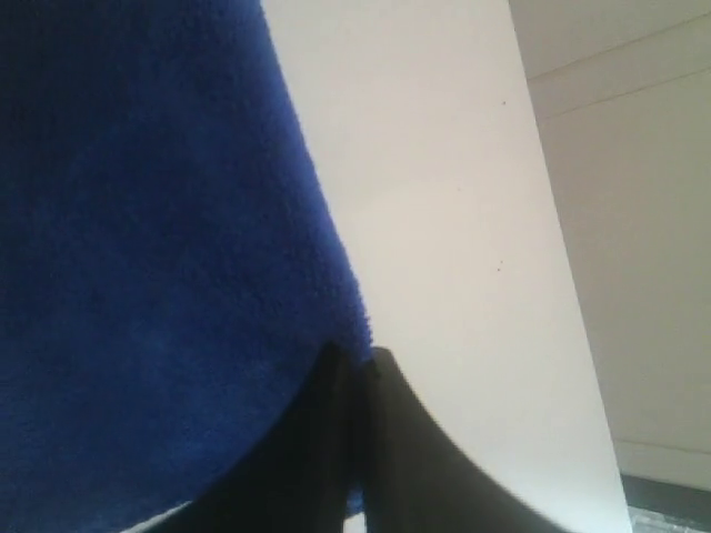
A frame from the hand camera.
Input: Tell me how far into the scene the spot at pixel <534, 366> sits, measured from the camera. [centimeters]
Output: 39.2 cm.
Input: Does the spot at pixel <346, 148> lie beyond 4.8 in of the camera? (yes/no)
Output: Yes.
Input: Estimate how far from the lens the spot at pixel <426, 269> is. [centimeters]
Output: 32.9 cm.
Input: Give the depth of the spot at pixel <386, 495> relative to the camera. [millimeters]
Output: 68 mm.
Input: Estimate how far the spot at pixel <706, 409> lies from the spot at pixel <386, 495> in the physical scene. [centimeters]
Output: 84.7 cm.
